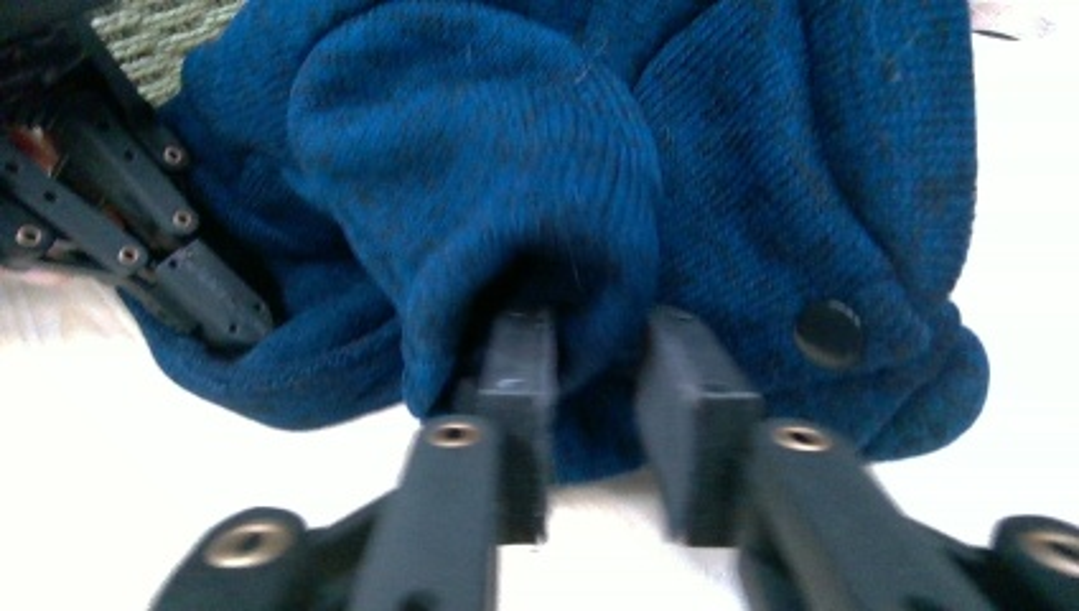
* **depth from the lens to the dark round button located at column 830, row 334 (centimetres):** 10.1
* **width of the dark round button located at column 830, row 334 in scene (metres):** 0.013
